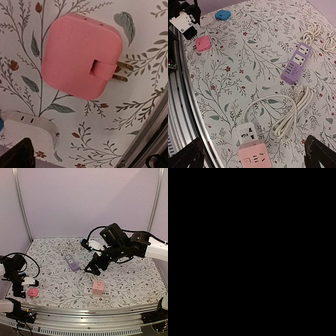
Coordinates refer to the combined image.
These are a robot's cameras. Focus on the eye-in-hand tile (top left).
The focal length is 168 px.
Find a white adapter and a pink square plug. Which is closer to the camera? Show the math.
White adapter: at (30, 130), depth ≈ 17.3 cm
Pink square plug: at (80, 56), depth ≈ 12.6 cm
Depths: 12.6 < 17.3
Answer: pink square plug
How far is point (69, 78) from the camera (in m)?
0.14
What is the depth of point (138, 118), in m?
0.17
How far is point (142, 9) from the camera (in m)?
0.12
